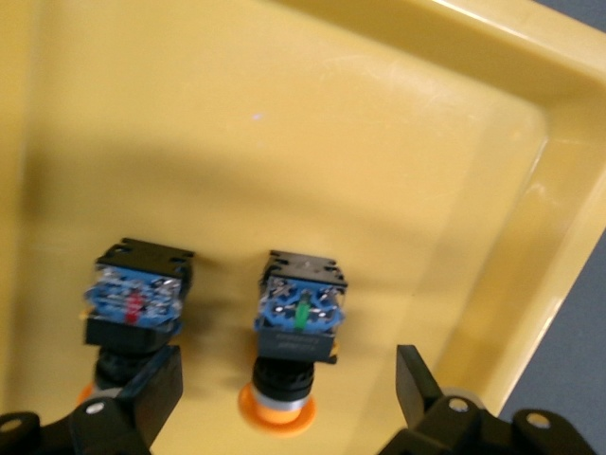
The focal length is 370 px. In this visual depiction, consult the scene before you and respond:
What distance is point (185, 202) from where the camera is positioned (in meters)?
0.162

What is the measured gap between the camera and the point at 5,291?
162mm

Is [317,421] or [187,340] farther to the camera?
[317,421]

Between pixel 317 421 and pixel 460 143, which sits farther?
pixel 317 421

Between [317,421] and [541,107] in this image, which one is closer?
[541,107]

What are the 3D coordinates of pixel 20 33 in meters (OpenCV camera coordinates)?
(-0.102, -0.069, 0.130)

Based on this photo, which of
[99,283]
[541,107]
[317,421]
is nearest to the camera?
[99,283]

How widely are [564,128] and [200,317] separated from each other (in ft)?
0.623

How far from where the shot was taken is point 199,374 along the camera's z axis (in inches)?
7.58

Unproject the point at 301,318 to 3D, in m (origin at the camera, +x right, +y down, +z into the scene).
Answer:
(-0.002, 0.038, 0.154)

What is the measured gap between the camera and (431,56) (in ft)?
0.492

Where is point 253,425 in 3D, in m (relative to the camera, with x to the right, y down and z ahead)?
(-0.024, 0.091, 0.170)

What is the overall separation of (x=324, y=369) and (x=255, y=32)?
16.6 centimetres

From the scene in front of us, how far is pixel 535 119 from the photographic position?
0.166 meters

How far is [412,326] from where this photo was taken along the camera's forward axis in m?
0.196

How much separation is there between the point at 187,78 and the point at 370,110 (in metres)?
0.077

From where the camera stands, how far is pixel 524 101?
162mm

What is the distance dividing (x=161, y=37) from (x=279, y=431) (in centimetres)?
17.6

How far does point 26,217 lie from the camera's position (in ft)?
0.510

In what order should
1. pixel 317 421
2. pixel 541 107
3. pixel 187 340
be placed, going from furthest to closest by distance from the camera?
pixel 317 421, pixel 187 340, pixel 541 107

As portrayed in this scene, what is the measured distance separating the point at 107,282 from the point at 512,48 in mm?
175

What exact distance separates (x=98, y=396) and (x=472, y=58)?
0.178 meters

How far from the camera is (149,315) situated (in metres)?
0.144
